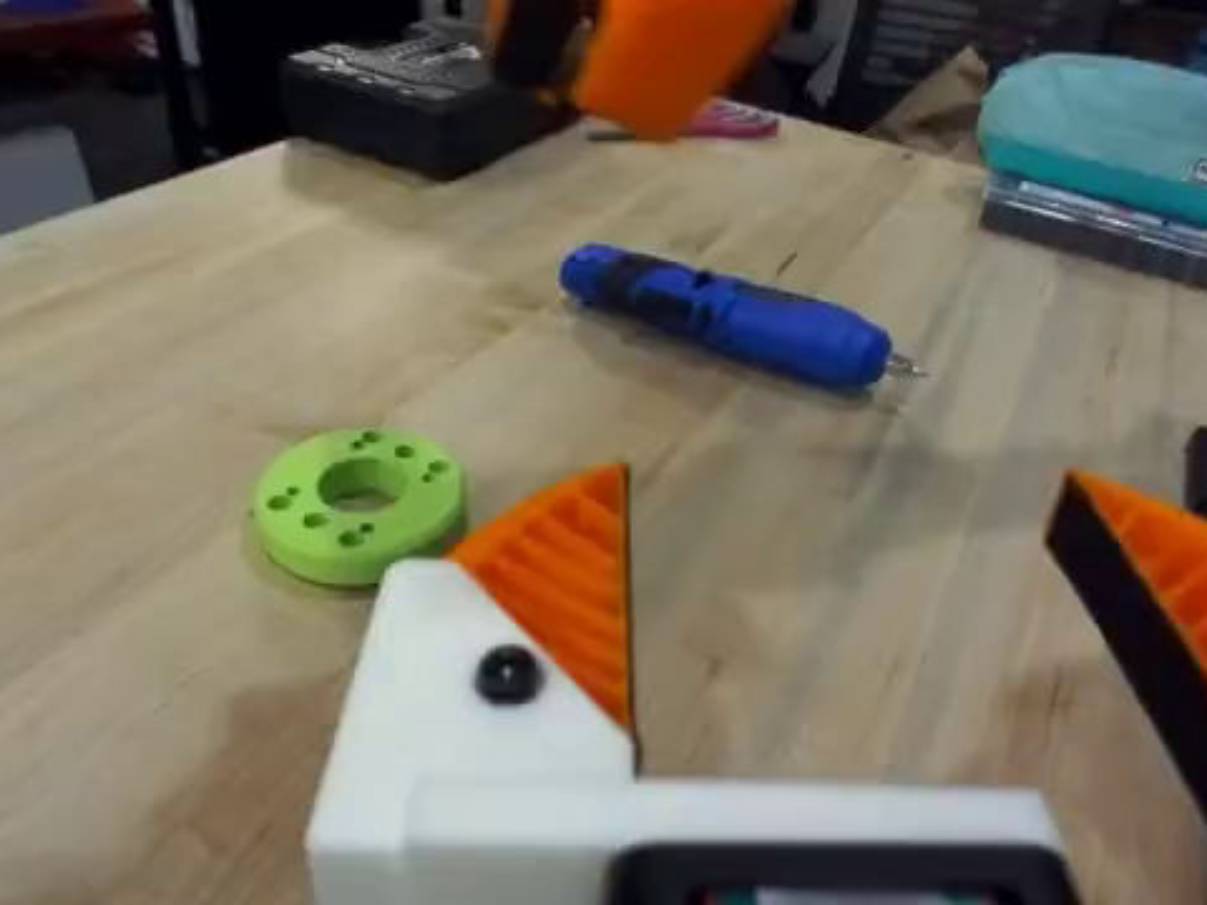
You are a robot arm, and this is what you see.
| the blue screwdriver major axis length | 9 inches |
| measured depth of the blue screwdriver | 20 inches |
